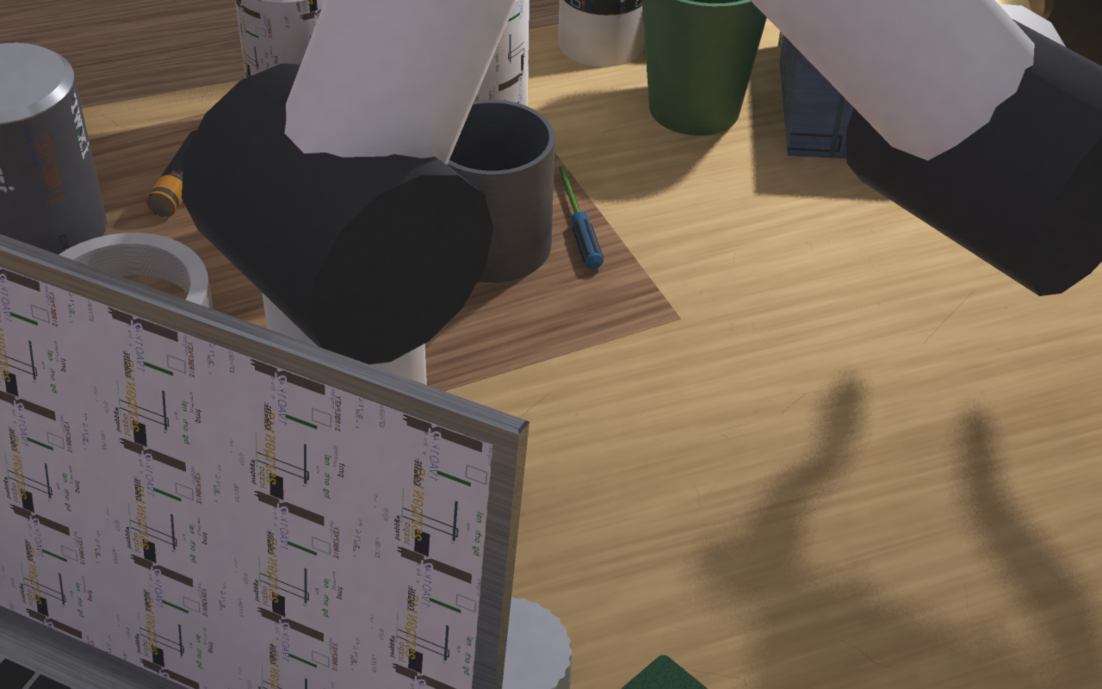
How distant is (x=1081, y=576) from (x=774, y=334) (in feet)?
0.689

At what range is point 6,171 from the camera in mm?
827

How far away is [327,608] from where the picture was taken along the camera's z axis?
0.594 meters

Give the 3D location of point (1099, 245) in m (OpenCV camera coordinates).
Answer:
(0.221, -0.040, 0.626)

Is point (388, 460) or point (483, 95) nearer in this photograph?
point (388, 460)

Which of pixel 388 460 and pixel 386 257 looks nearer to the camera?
pixel 388 460

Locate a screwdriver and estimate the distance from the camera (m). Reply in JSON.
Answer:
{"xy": [583, 230], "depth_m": 0.903}

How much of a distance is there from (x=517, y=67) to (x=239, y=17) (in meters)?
0.166

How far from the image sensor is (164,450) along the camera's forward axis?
0.587 metres

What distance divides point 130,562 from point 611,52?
539mm

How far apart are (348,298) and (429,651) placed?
0.136m

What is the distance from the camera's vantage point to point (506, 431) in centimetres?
50.9

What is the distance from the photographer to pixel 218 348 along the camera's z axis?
0.546 m

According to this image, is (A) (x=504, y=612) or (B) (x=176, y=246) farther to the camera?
(B) (x=176, y=246)

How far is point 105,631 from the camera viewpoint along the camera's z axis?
66.5 cm

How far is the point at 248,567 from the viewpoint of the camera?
601 millimetres

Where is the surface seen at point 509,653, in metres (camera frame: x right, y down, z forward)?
(-0.018, 0.132, 0.665)

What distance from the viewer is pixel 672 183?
95.5 centimetres
